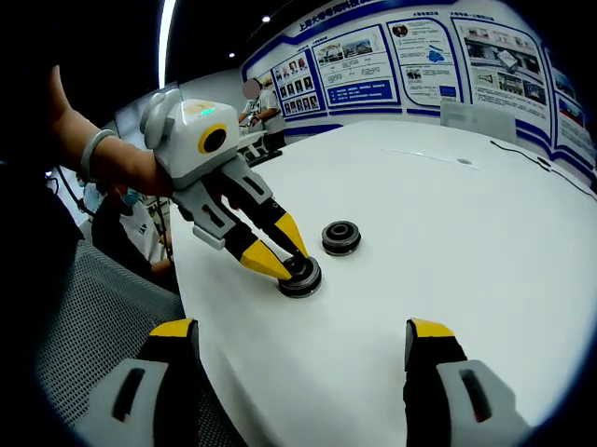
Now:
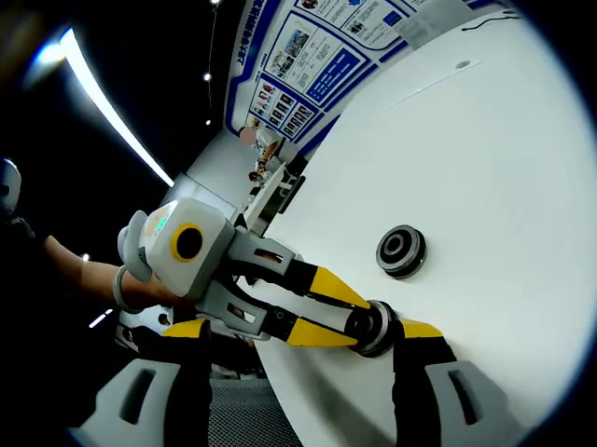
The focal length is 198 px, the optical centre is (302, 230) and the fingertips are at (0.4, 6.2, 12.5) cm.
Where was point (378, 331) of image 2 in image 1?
[305, 277]
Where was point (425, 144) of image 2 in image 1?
[395, 189]
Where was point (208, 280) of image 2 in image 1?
[197, 178]
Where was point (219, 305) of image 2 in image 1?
[196, 202]
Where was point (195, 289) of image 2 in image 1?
[188, 178]
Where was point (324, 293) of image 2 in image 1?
[284, 232]
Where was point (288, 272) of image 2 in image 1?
[263, 204]
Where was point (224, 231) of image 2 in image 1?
[233, 149]
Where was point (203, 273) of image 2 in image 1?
[201, 170]
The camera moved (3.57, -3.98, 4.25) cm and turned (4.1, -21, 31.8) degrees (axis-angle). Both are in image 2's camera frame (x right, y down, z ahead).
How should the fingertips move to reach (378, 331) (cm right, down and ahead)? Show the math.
Match in image 1: (305, 277)
Lens distortion: too large to triangulate
Estimated depth: about 11.2 cm
Right of the camera: about 5.1 cm
Down from the camera: about 6.8 cm
From the fingertips = (right, down, depth) - fingertips = (5.1, 6.8, 11.2) - (0.4, 6.2, 12.5) = (4.7, 0.6, -1.3) cm
Between the fingers? maybe
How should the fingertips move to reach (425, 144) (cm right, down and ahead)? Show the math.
Match in image 1: (395, 189)
Lens distortion: too large to triangulate
Estimated depth: about 20.0 cm
Right of the camera: about 15.8 cm
Down from the camera: about -11.0 cm
From the fingertips = (right, down, depth) - fingertips = (15.8, -11.0, 20.0) - (0.4, 6.2, 12.5) = (15.4, -17.2, 7.5) cm
Between the fingers? no
